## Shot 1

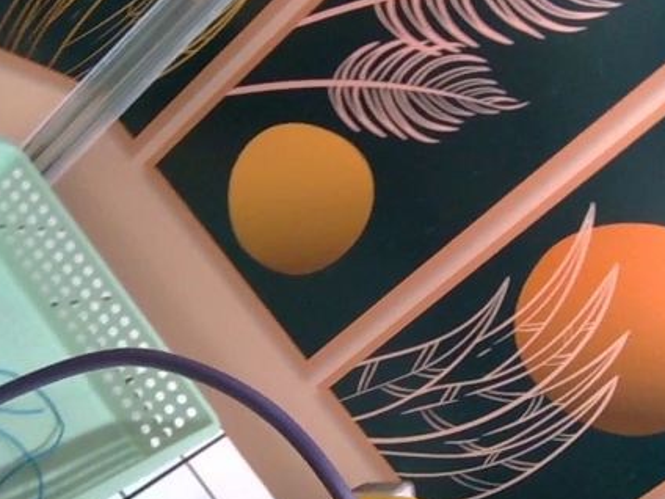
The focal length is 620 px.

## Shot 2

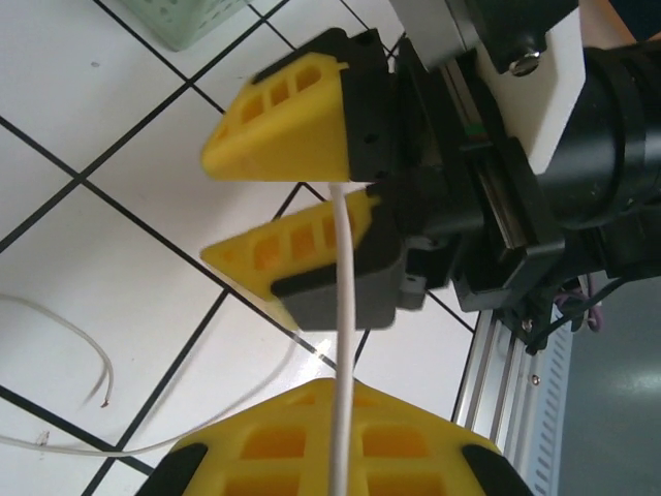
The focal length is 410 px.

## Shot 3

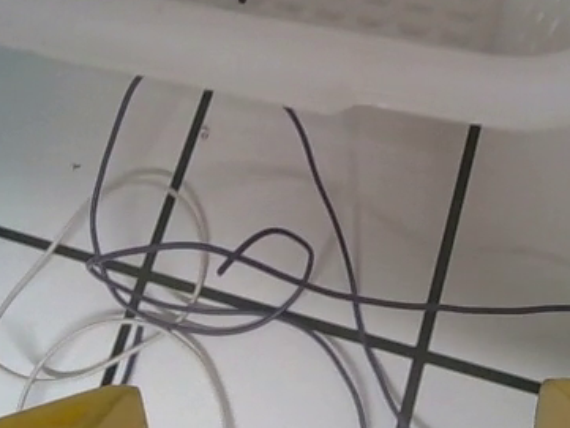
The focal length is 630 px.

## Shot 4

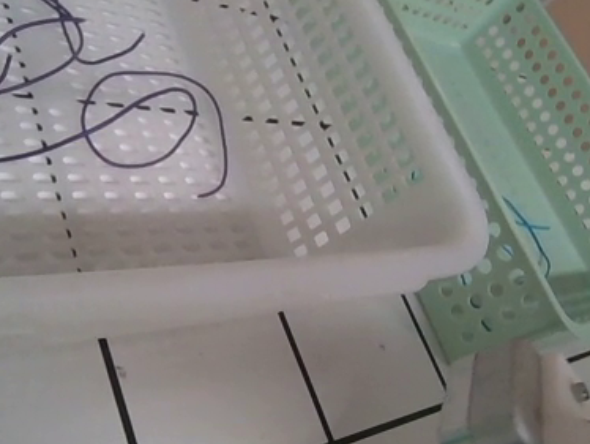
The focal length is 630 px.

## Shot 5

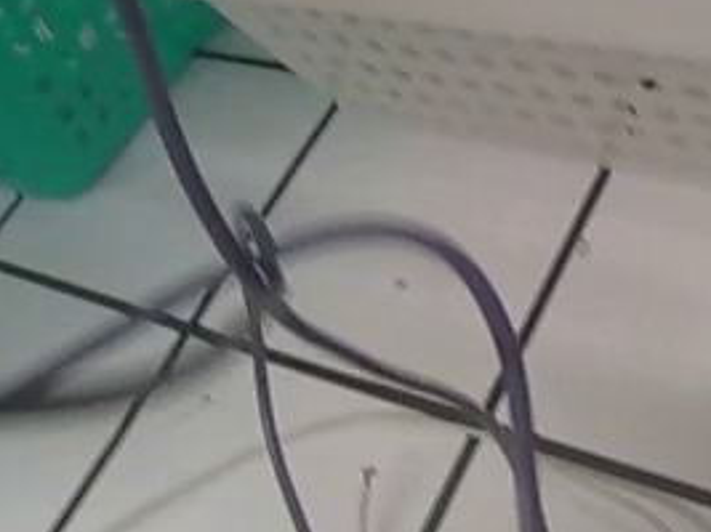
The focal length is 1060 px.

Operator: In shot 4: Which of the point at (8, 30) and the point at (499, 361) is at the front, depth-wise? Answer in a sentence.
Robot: The point at (499, 361) is closest.
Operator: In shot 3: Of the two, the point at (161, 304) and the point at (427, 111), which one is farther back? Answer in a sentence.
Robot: It would be the point at (161, 304).
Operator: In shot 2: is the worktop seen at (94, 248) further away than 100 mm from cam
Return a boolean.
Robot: True
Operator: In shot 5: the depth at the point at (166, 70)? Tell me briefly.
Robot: Estimated at 376 mm.
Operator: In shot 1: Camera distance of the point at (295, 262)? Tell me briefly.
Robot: Approximately 745 mm.
